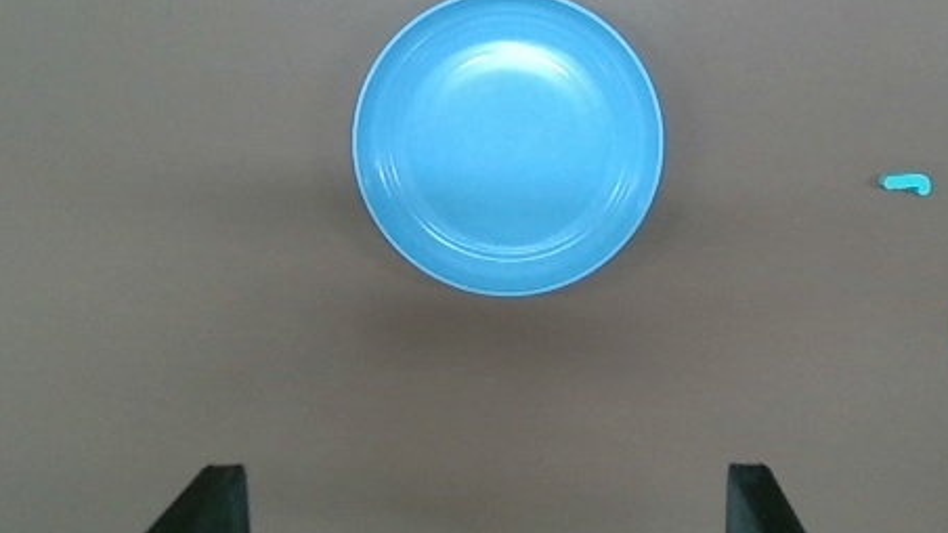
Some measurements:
- blue plate pixel: [506, 141]
